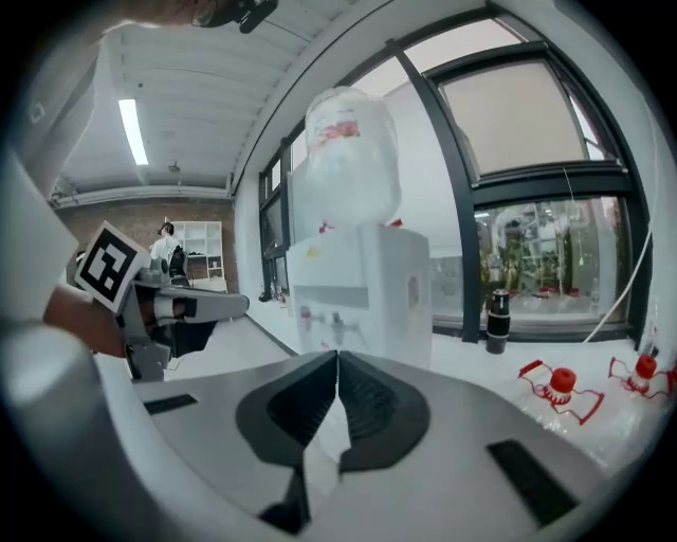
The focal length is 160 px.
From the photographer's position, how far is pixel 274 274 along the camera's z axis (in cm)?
236.4

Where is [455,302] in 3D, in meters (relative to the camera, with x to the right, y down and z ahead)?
(0.629, 0.169, 0.755)

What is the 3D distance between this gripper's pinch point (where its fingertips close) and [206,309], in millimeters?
143

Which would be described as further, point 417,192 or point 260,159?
point 260,159

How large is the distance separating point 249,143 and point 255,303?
2.44 m

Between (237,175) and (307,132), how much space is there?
10.063 feet

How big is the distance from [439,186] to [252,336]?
2.42 metres

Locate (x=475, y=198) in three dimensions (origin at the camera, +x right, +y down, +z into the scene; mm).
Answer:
(594, -321, 541)

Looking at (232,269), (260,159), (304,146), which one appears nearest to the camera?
(304,146)

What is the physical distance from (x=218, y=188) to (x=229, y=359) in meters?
3.13

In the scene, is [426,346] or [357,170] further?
[426,346]

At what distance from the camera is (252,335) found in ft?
6.25

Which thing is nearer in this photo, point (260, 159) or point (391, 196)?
point (391, 196)

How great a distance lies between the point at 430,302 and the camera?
399 mm

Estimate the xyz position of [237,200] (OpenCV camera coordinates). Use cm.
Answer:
(-205.2, -141.4, 271.1)

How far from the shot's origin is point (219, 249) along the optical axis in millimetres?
2647

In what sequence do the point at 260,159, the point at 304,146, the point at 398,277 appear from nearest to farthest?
1. the point at 398,277
2. the point at 304,146
3. the point at 260,159

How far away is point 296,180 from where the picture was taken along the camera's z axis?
5.543 feet

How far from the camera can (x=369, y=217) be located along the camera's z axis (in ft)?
1.19

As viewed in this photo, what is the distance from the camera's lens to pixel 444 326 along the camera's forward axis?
2.318ft

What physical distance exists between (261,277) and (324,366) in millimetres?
2667

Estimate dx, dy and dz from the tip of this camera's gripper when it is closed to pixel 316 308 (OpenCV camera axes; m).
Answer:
(-0.053, 0.042, 0.290)

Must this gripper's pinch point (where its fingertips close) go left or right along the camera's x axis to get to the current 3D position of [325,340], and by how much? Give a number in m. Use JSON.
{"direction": "left", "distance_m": 0.031}

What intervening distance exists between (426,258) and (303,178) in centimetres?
168.0

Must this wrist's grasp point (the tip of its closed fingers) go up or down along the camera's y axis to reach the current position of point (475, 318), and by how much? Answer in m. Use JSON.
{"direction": "down", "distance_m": 0.156}

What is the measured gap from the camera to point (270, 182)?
2.33 m

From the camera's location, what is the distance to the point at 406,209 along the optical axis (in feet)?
2.81
